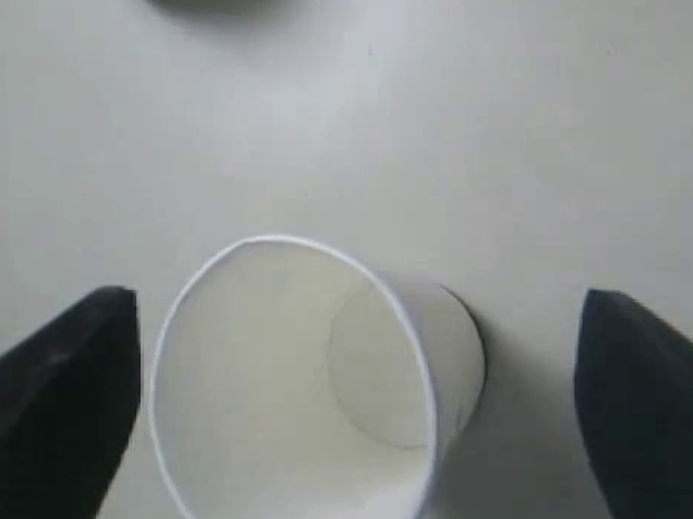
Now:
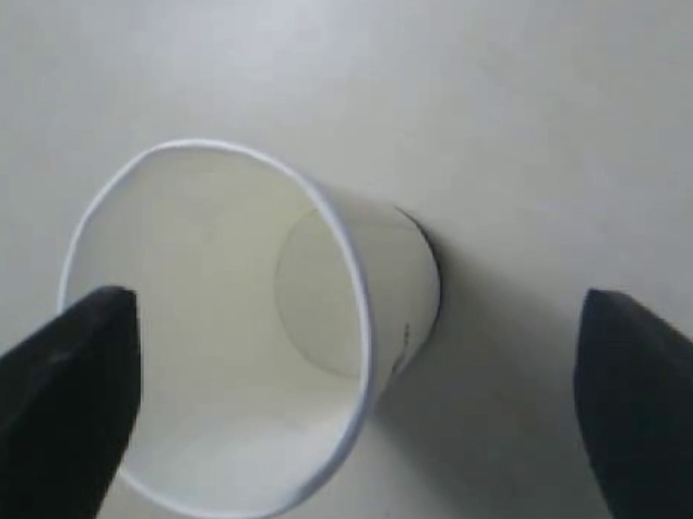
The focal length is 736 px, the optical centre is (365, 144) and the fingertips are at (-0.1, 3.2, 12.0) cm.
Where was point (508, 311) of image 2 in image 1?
[548, 395]
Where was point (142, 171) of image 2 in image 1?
[229, 264]
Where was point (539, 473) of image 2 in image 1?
out of view
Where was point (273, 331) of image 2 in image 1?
[328, 403]
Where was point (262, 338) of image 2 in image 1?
[319, 411]
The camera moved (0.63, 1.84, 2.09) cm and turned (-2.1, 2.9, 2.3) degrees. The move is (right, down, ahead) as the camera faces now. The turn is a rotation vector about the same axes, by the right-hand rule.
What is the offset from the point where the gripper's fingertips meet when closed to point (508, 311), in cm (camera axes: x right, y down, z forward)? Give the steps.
Match in image 1: (548, 395)
Lens distortion: small
With the camera's turn undone = (548, 395) rotated by (2.1, -2.9, -2.3) degrees = (516, 356)
Disparity in y = 356 - 311 = 45 px
Pixels from centre = 356 - 144 = 212 px
Depth = (focal length * move down - pixels from centre * move ahead) / disparity = (736 * 1.84 - 212 * 2.09) / 45 = (1354.24 - 443.08) / 45 = 911.16 / 45 = 20.2 cm
Right of the camera = (x - centre x) * depth / focal length = (508 - 365) * 20.2 / 736 = 3.9 cm
Down from the camera = (y - centre y) * depth / focal length = (311 - 144) * 20.2 / 736 = 4.6 cm
Offset = (right, down, depth) - fingertips = (3.9, 4.6, 20.2) - (-0.1, 3.2, 12.0) = (4.0, 1.4, 8.2) cm
Would closing now pinch that exact spot? no
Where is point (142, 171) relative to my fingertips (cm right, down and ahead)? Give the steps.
Match in image 1: (229, 264)
Lens distortion: small
With the camera's turn undone = (229, 264) rotated by (2.1, -2.9, -2.3) degrees = (195, 244)
Disparity in y = 244 - 171 = 73 px
Pixels from centre = 244 - 144 = 100 px
Depth = (focal length * move down - pixels from centre * move ahead) / disparity = (736 * 1.84 - 100 * 2.09) / 73 = (1354.24 - 209) / 73 = 1145.24 / 73 = 15.7 cm
Right of the camera = (x - centre x) * depth / focal length = (142 - 365) * 15.7 / 736 = -4.8 cm
Down from the camera = (y - centre y) * depth / focal length = (171 - 144) * 15.7 / 736 = 0.6 cm
Offset = (right, down, depth) - fingertips = (-4.8, 0.6, 15.7) - (-0.1, 3.2, 12.0) = (-4.7, -2.6, 3.7) cm
Would closing now pinch that exact spot? no
